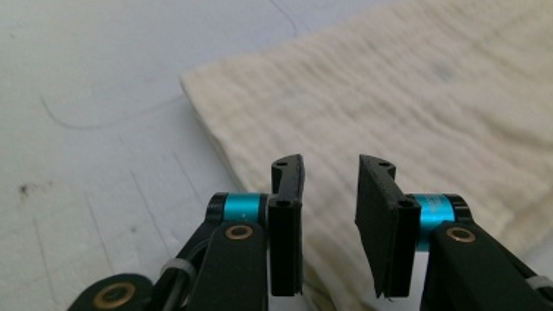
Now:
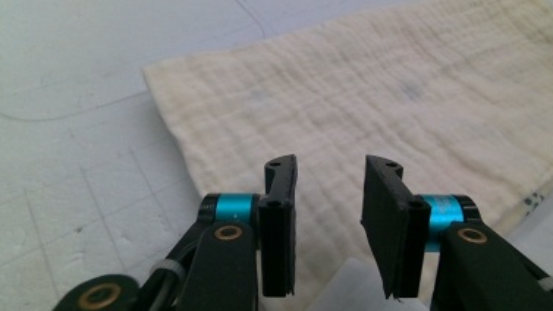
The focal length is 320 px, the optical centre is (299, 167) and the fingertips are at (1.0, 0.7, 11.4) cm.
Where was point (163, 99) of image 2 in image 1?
[202, 103]
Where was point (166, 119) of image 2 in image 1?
[207, 122]
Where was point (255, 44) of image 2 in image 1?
[283, 44]
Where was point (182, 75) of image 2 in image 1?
[217, 79]
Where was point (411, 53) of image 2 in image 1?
[438, 32]
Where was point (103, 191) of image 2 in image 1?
[152, 193]
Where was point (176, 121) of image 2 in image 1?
[216, 123]
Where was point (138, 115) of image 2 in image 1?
[180, 118]
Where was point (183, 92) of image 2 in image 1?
[219, 95]
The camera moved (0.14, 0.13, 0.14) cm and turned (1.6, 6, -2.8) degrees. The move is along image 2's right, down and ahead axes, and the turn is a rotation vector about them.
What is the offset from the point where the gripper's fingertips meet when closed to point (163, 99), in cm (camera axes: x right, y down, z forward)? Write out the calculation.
Same point in image 1: (202, 103)
Lens distortion: small
Corrected for the turn = (202, 103) rotated by (-1.6, -6, 2.8) degrees = (168, 104)
Parallax in x = 168 − 163 = 5 px, too small to triangulate
Depth by eye ≈ 14.5 cm
Right of the camera = (x − centre x) × depth / focal length = (163 − 299) × 14.5 / 320 = -6.2 cm
Down from the camera = (y − centre y) × depth / focal length = (99 − 167) × 14.5 / 320 = -3.1 cm
Offset = (right, down, depth) − fingertips = (-6.2, -3.1, 14.5) − (1.0, 0.7, 11.4) = (-7.2, -3.8, 3.1) cm
Would the fingertips close on that exact spot? no
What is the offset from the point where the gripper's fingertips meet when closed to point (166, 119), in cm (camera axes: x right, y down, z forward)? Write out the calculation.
Same point in image 1: (207, 122)
Lens distortion: small
Corrected for the turn = (207, 122) rotated by (-1.6, -6, 2.8) degrees = (172, 124)
Parallax in x = 172 − 166 = 6 px, too small to triangulate
Depth by eye ≈ 14.0 cm
Right of the camera = (x − centre x) × depth / focal length = (166 − 299) × 14.0 / 320 = -5.8 cm
Down from the camera = (y − centre y) × depth / focal length = (119 − 167) × 14.0 / 320 = -2.1 cm
Offset = (right, down, depth) − fingertips = (-5.8, -2.1, 14.0) − (1.0, 0.7, 11.4) = (-6.8, -2.8, 2.6) cm
Would the fingertips close on that exact spot? no
